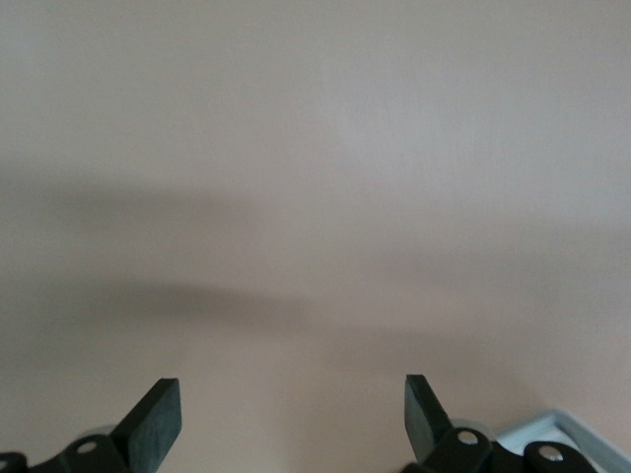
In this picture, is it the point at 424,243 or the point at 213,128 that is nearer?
the point at 213,128

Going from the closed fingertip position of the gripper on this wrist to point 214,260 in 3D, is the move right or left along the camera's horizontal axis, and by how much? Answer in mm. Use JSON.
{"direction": "left", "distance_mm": 68}

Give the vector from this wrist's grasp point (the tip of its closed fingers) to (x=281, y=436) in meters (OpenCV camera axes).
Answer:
(-0.022, 0.109, 0.168)

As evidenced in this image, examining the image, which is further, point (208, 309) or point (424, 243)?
point (424, 243)

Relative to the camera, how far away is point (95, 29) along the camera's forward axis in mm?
238

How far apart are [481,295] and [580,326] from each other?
11.7cm

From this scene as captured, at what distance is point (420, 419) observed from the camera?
0.409 ft

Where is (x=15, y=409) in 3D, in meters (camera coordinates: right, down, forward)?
(-0.227, 0.126, 0.285)

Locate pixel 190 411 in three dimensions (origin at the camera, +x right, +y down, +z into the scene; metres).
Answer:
(-0.105, 0.140, 0.311)

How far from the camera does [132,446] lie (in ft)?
0.372

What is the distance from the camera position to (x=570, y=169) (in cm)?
32.2

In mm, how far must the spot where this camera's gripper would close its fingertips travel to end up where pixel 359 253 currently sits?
157

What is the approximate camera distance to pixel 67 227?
26.2 centimetres

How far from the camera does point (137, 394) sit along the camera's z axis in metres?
0.300

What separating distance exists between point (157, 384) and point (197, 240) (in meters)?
0.151

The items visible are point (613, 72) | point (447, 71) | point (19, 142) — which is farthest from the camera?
point (613, 72)

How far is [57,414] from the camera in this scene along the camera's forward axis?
29.1cm

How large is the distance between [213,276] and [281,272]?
5.1cm

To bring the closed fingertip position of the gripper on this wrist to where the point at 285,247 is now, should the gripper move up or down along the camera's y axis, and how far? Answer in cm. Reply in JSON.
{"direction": "up", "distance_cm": 5.7}

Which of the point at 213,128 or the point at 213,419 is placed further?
the point at 213,419

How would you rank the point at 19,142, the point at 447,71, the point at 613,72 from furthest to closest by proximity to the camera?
the point at 613,72 → the point at 447,71 → the point at 19,142

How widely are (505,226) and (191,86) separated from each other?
27.0cm

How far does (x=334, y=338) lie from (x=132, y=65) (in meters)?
0.249

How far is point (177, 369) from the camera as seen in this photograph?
30.1cm

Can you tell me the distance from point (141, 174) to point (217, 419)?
20.6cm

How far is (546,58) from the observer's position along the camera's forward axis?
0.296m

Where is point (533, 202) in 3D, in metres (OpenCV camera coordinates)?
(0.184, -0.033, 0.324)
